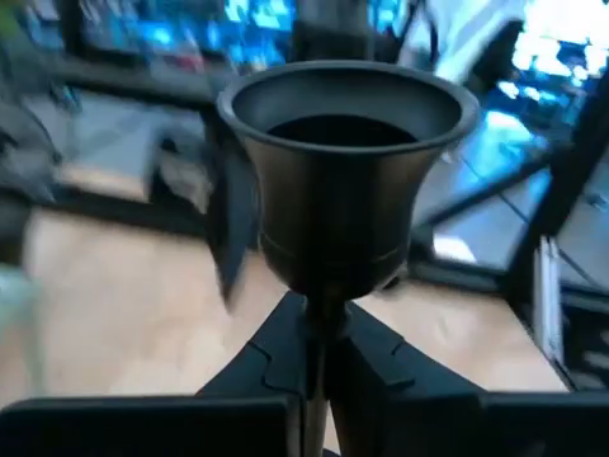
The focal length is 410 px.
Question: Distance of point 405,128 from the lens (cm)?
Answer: 9.1 centimetres

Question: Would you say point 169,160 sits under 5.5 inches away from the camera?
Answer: no

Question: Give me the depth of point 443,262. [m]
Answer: 0.650 metres

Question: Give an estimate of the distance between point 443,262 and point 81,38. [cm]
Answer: 83.1 centimetres

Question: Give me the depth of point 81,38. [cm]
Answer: 81.9 centimetres

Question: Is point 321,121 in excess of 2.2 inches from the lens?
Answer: yes

